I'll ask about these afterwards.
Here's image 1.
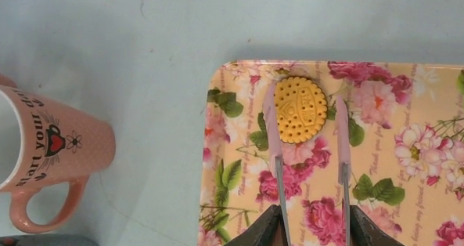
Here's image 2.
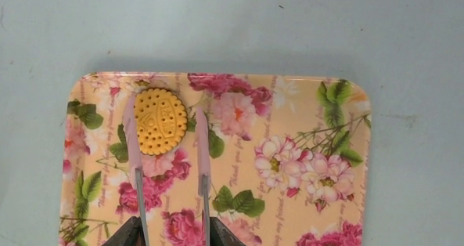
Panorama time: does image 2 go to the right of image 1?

yes

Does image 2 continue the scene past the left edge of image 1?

no

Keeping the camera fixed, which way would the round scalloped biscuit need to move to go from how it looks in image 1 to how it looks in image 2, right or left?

left

